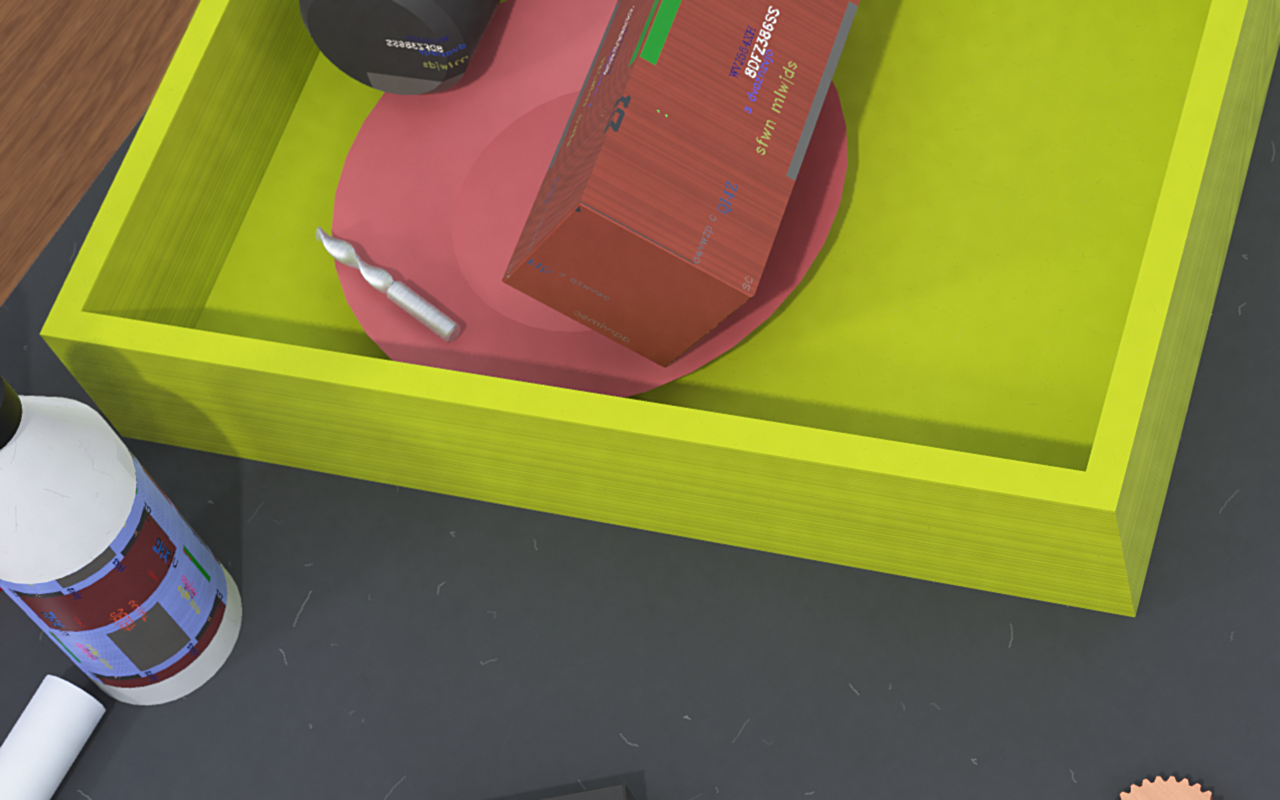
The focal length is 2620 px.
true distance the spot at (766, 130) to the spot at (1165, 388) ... 16 cm
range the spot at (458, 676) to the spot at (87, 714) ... 14 cm
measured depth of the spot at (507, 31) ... 106 cm
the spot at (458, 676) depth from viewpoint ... 93 cm
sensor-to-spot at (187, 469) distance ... 101 cm
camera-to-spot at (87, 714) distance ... 94 cm
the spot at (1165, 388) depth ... 87 cm
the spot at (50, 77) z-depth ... 210 cm
